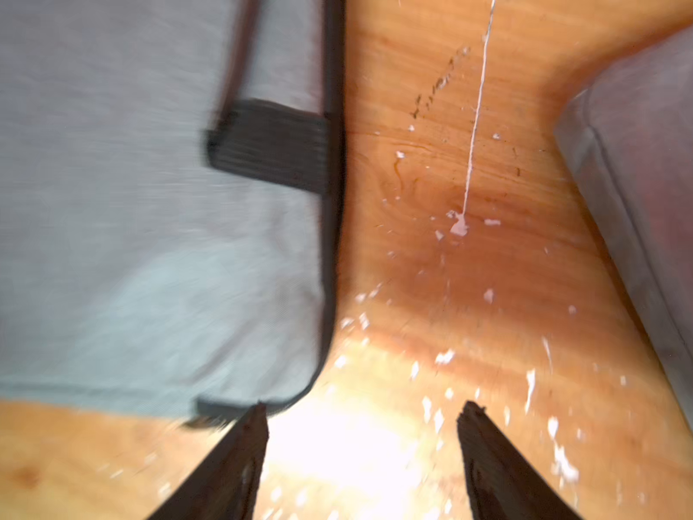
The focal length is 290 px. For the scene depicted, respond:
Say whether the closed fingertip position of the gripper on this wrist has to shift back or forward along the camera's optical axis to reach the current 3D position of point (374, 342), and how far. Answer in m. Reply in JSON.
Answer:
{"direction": "forward", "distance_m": 0.087}

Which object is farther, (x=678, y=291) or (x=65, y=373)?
(x=65, y=373)

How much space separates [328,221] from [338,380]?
0.09 m

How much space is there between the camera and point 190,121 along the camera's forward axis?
0.16 metres

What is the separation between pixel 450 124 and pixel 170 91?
16.4cm

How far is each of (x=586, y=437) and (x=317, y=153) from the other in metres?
0.22

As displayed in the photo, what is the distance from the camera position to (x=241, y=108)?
15.9 cm

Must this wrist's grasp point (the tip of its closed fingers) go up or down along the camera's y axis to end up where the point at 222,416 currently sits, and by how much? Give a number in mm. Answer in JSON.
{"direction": "down", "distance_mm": 31}

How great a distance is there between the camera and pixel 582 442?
162 mm

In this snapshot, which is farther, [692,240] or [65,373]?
[65,373]

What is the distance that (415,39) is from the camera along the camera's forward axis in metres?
0.20

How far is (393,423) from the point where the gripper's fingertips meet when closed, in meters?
0.10

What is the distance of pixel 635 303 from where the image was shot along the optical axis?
0.16m

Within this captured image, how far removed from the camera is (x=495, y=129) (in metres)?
0.18

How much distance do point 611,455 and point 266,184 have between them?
9.64 inches

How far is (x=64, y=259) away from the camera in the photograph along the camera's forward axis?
16.3 cm

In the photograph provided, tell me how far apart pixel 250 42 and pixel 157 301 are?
0.455ft

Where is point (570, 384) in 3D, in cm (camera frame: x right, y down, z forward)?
(13.5, 7.0, 16.6)

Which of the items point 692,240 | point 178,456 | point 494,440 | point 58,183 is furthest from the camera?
point 178,456

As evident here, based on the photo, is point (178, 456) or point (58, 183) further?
point (178, 456)

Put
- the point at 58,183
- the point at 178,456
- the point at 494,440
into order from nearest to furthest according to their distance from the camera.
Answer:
the point at 494,440, the point at 58,183, the point at 178,456

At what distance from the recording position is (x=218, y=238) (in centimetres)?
15.5

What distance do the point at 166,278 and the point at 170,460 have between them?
0.382ft

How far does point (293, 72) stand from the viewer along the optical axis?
0.16m

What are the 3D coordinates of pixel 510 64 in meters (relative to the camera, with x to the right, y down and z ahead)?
(0.110, -0.122, 0.185)

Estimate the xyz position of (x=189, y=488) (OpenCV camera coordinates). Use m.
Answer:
(-0.034, 0.046, 0.066)

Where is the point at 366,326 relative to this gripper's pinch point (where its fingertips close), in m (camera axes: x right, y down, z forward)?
(0.006, -0.011, 0.089)
